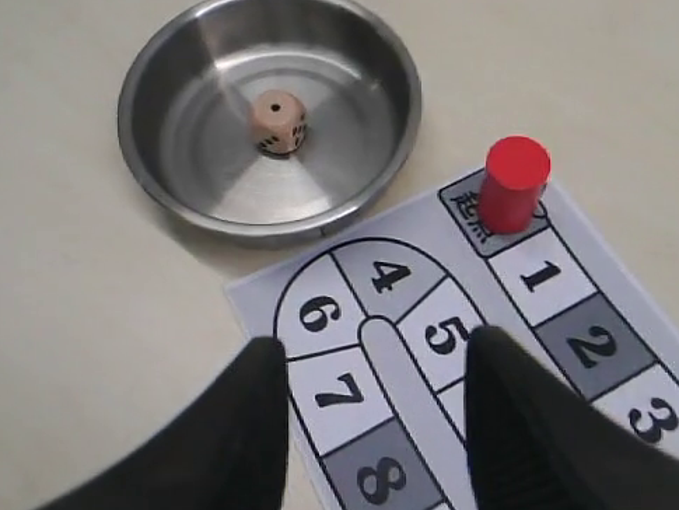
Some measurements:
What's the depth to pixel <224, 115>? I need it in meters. Around 0.450 meters
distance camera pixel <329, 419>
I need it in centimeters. Around 36.8 centimeters
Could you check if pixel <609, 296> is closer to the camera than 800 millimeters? Yes
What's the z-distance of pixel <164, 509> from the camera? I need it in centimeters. Around 6.7 centimeters
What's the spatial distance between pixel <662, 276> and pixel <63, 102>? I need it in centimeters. Around 39.2 centimeters
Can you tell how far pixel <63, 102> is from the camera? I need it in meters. Around 0.464 meters
